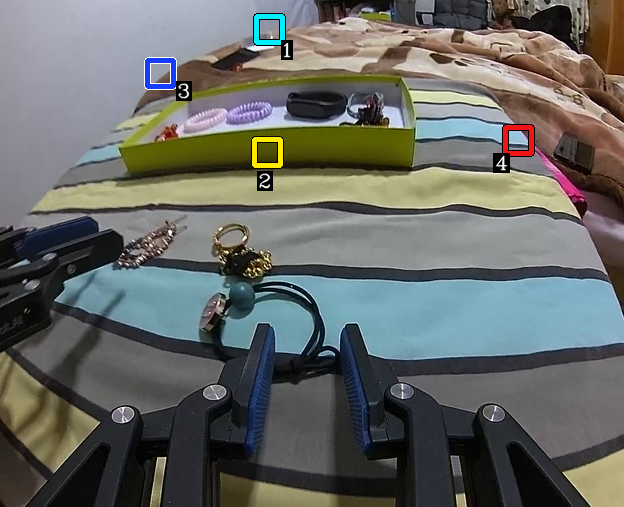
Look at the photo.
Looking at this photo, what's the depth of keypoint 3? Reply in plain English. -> Measured from the camera, keypoint 3 is 131.5 centimetres away.
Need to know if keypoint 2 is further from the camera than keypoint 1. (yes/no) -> no
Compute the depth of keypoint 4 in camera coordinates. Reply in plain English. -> The scene depth at keypoint 4 is 23.6 centimetres.
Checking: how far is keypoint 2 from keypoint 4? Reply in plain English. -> Keypoint 2 and keypoint 4 sit about 23.9 centimetres from each other.
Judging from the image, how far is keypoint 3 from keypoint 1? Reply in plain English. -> Measured point to point, keypoint 3 and keypoint 1 are 92.2 centimetres apart.
